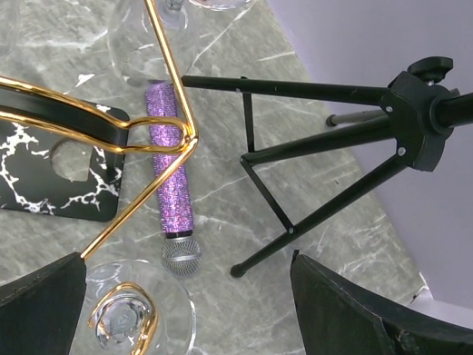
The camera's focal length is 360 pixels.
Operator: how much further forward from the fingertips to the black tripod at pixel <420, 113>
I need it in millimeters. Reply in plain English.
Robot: Projected onto the approach axis, the distance from the fingertips to the black tripod at pixel <420, 113> comes to 121 mm.
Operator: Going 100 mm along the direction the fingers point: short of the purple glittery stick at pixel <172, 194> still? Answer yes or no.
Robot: yes
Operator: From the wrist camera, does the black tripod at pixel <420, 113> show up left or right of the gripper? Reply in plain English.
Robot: For alignment with the black tripod at pixel <420, 113>, the direction of travel is right.
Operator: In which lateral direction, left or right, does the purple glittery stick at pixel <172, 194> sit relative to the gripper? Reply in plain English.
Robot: With respect to the fingers, the purple glittery stick at pixel <172, 194> is located on the left.
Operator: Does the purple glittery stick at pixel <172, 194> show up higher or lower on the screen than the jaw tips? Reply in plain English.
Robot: In the photo, the purple glittery stick at pixel <172, 194> appears higher than the jaw tips.
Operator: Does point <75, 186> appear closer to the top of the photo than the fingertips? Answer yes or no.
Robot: Yes.
